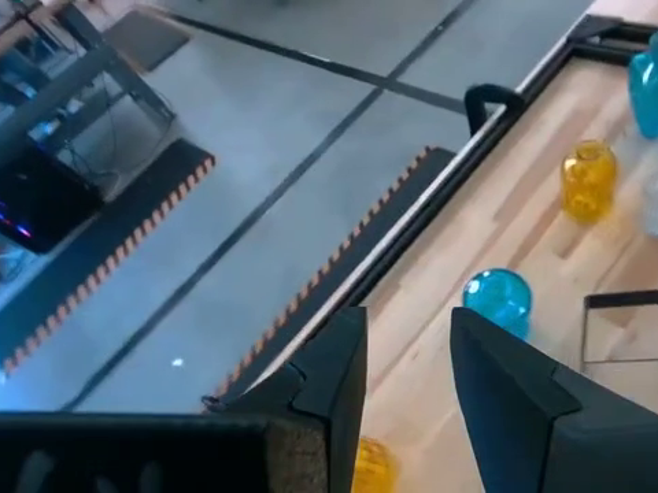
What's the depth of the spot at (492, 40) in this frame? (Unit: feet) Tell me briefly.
Maybe 7.1 feet.

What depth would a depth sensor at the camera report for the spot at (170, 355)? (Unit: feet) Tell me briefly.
I'd estimate 6.2 feet.

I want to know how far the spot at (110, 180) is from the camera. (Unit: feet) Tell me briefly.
The depth is 9.4 feet.

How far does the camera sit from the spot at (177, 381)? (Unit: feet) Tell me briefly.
The depth is 5.9 feet.

